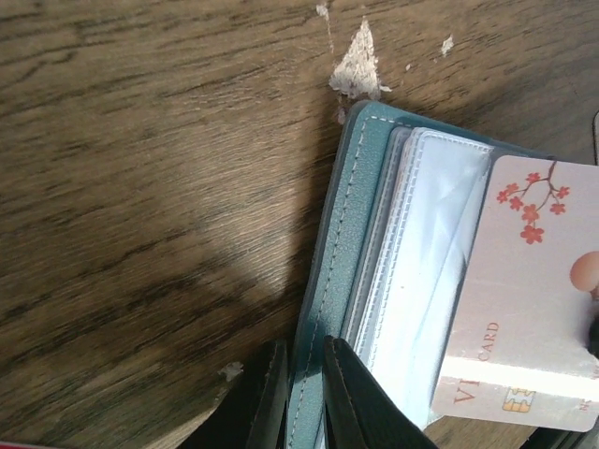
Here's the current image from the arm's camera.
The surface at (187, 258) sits 3.0 in from the camera.
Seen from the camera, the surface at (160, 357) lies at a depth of 3.1 in.
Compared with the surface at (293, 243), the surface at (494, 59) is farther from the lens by 0.8 in.
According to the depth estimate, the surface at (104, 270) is 2.6 in from the camera.
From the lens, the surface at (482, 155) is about 3.8 in away.
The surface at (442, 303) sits 4.1 in from the camera.
